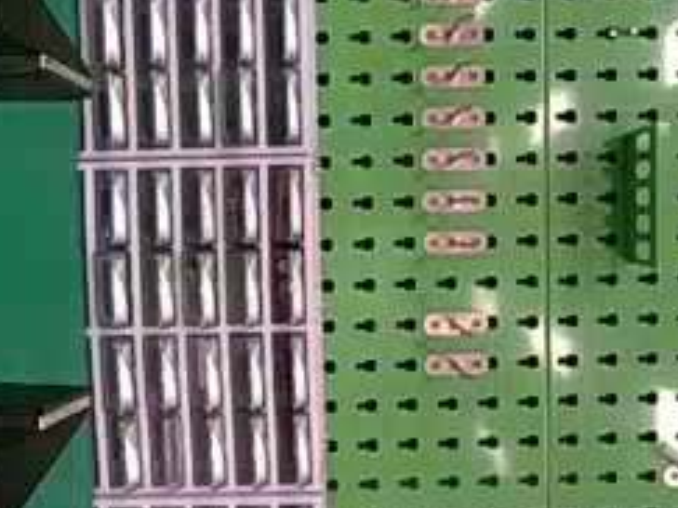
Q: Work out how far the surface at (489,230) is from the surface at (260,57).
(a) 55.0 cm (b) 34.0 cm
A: (b)
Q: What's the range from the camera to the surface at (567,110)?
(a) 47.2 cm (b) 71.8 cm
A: (b)
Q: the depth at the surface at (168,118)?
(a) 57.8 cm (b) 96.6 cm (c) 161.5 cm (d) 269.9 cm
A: (a)
